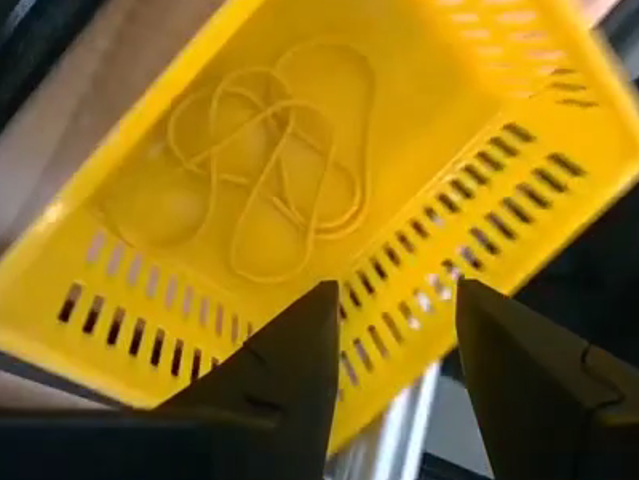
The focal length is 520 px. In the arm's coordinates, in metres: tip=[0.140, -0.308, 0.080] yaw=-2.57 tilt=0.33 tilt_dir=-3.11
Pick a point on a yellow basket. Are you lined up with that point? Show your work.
Yellow basket: at (387, 133)
Going straight down, the gripper lands at: (316, 149)
Gap right in the picture ≈ 0.026 m
Gap up in the picture ≈ 0.002 m
Picture right, in the arm's axes = (cos(yaw), sin(yaw)) = (cos(-2.57), sin(-2.57)) = (-0.841, -0.541)
Picture up, in the arm's axes = (-sin(yaw), cos(yaw)) = (0.541, -0.841)
Move = gap right × picture right + gap up × picture up = 0.026 × (-0.841, -0.541) + 0.002 × (0.541, -0.841) = (-0.021, -0.016) m
Goal = tip + move = (0.140, -0.308) + (-0.021, -0.016) = (0.119, -0.324) m
Length of the move = √((-0.021)² + (-0.016)²) = 0.026 m
Lined up (within 0.02 m)? 0.026 ≥ 0.02, so no
